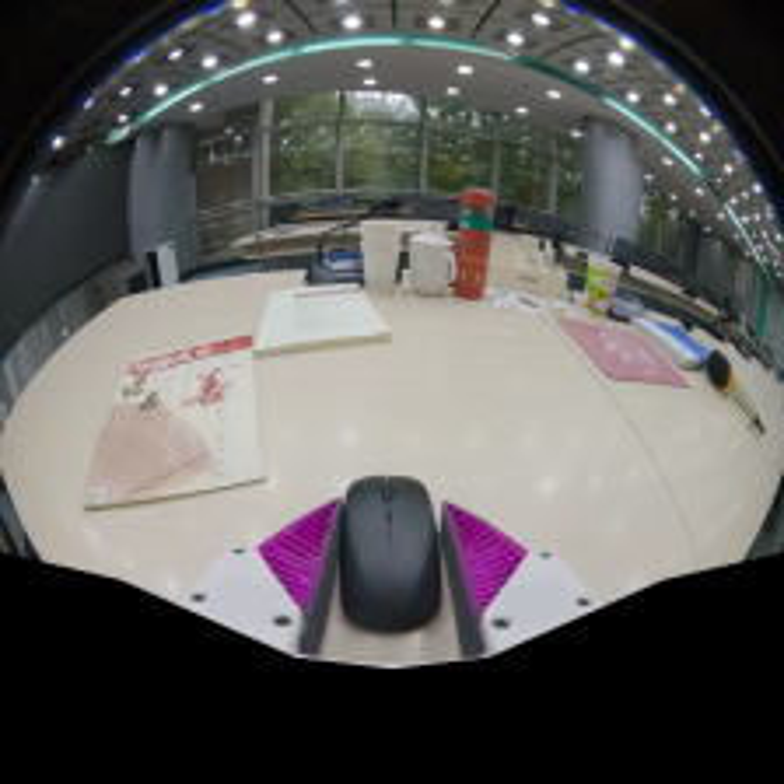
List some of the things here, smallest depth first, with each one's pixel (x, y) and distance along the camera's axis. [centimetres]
- white book: [180, 421], 25.8 cm
- pink mouse pad: [617, 355], 42.3 cm
- white book: [334, 313], 46.1 cm
- red bottle: [477, 204], 47.1 cm
- white mug: [432, 260], 52.7 cm
- beige box: [516, 264], 65.5 cm

